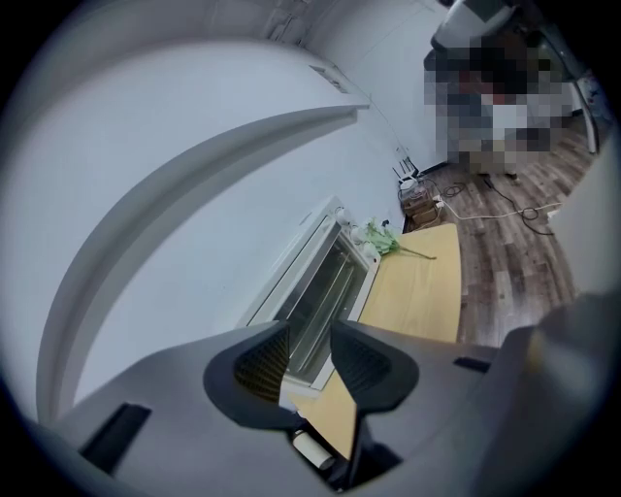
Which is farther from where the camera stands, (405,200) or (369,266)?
(405,200)

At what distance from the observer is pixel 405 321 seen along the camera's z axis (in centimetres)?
27.7

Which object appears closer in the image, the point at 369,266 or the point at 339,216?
the point at 339,216

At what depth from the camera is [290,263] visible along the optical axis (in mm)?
274

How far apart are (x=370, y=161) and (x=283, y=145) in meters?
1.050

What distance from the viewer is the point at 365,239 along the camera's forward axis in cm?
41.5

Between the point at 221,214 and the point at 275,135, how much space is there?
2.131 ft

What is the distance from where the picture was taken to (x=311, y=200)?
872 mm

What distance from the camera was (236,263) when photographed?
587 millimetres

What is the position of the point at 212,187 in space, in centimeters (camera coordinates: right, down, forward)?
(-45.1, -27.6, 57.0)

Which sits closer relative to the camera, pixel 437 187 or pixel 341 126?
pixel 341 126

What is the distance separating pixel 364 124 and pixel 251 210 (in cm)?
211.2

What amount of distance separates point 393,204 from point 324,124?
1.118 meters

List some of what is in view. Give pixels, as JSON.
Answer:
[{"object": "oven door", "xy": [324, 291]}]

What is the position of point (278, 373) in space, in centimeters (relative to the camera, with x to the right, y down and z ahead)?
(-2.1, 8.2, 7.8)

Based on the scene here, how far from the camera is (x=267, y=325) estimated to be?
86 millimetres

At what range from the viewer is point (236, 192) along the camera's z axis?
63.2 cm

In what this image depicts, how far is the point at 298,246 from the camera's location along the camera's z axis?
29.0 centimetres
